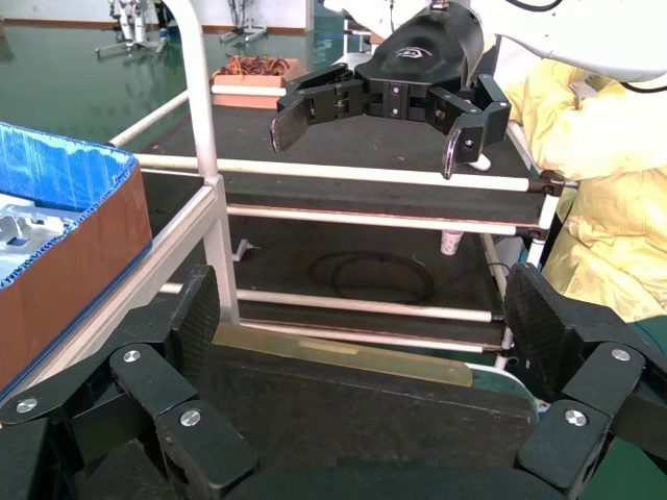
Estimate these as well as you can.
Tell me if pixel x=412, y=426 is farther away than the box @ x=27, y=302. yes
Which has the larger distance to the camera, pixel x=556, y=251 or pixel x=277, y=461? Use a full sentence. Comparing pixel x=556, y=251 with pixel x=277, y=461, the object at greater depth is pixel x=556, y=251.
Which object lies further away from the lens, pixel x=618, y=264 or pixel x=442, y=443? Use a full sentence. Comparing pixel x=442, y=443 and pixel x=618, y=264, the more distant object is pixel x=618, y=264.
In this picture, how far from the camera is pixel x=421, y=378 in inches? Use a full sentence. The distance from the camera to pixel x=421, y=378 comes out to 22.5 inches.
What's the distance between the box @ x=27, y=302 and pixel x=442, y=443 in inches? Use a full sentence. Pixel x=442, y=443 lies at a distance from the box @ x=27, y=302 of about 16.5 inches.
I'd like the distance from the camera to pixel x=307, y=419. Measure in inches. Use a full sentence. Along the camera's viewing axis, pixel x=307, y=419 is 20.3 inches out.
